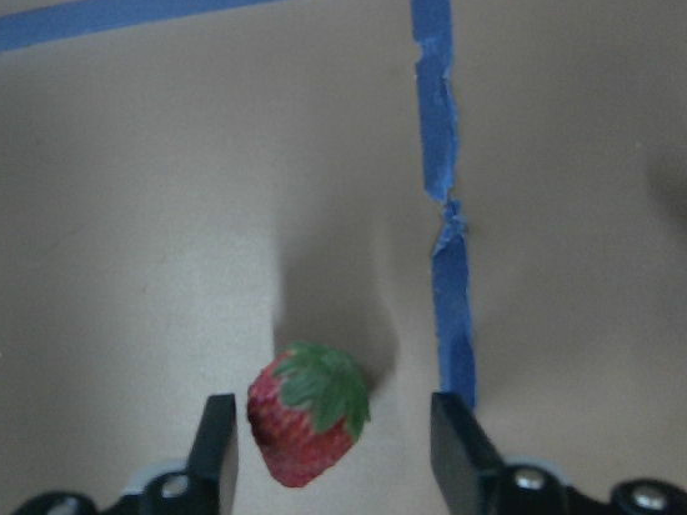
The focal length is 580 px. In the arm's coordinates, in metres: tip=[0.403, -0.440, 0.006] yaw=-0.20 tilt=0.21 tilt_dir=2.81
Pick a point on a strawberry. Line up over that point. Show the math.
Strawberry: pixel (310, 428)
Where the gripper would land: (333, 426)
Error right in the picture ≈ -0.003 m
Error up in the picture ≈ 0.006 m
Picture right, in the arm's axes = (cos(yaw), sin(yaw)) = (cos(-0.20), sin(-0.20)) = (0.980, -0.199)
Picture up, in the arm's axes = (-sin(yaw), cos(yaw)) = (0.199, 0.980)
Move = error right · picture right + error up · picture up = -0.003 · (0.980, -0.199) + 0.006 · (0.199, 0.980) = (-0.002, 0.006) m
New position = tip + move = (0.403, -0.440) + (-0.002, 0.006) = (0.401, -0.434) m
Length of the move = √((-0.002)² + 0.006²) = 0.006 m
Lined up before moving (within 0.02 m)? 0.006 < 0.02, so yes
